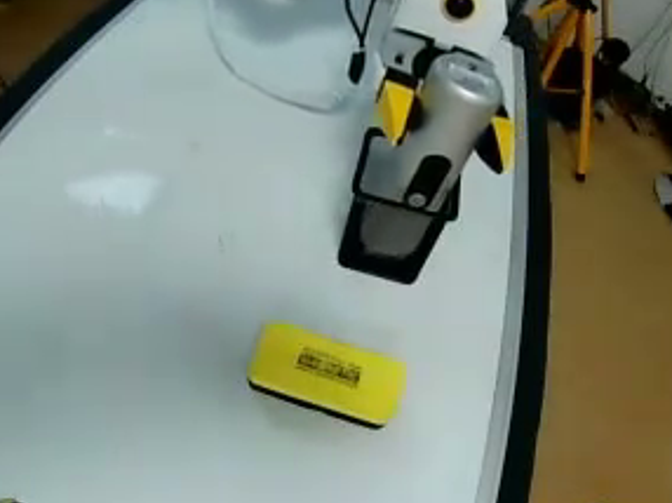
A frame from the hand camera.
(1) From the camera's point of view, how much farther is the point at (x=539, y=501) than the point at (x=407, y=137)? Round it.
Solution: about 74cm
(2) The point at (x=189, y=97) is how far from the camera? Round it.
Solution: about 53cm
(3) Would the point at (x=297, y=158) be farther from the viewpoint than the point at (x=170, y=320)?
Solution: yep
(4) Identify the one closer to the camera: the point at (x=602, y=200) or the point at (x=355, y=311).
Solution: the point at (x=355, y=311)
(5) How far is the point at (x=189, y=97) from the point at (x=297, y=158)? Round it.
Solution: about 16cm
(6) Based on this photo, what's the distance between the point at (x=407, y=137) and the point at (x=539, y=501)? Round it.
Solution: about 112cm
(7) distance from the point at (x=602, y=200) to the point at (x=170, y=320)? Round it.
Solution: about 179cm
